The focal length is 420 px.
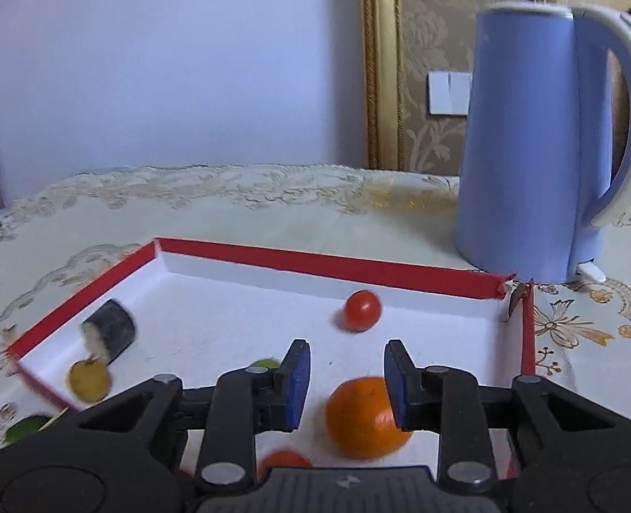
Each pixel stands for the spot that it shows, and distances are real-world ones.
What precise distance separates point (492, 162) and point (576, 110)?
84mm

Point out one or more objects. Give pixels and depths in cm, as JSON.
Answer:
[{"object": "red-rimmed white tray", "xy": [330, 263], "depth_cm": 31.8}, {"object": "cherry tomato", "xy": [362, 309], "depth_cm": 27.8}, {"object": "blue kettle", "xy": [537, 140], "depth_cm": 28.0}]

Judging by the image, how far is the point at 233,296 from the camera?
0.339 m

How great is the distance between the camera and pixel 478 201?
1.119 feet

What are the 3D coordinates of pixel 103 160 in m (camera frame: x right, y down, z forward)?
(-0.596, -0.265, 1.048)

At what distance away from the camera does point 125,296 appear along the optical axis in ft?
1.128

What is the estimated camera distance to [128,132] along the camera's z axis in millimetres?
1006

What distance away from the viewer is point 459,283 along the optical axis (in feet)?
0.923

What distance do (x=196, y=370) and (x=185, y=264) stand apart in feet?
0.451

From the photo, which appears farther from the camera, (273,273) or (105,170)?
(105,170)

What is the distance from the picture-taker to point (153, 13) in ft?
2.826

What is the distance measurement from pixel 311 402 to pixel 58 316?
0.208 meters

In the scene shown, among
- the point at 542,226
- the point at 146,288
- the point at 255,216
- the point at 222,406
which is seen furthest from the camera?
the point at 255,216

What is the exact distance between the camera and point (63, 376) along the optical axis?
26.1 cm

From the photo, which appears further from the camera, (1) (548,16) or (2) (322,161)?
(2) (322,161)

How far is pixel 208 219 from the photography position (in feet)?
1.647

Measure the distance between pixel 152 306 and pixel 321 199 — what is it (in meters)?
0.271

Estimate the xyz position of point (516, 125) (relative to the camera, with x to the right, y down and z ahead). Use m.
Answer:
(0.154, -0.102, 0.286)
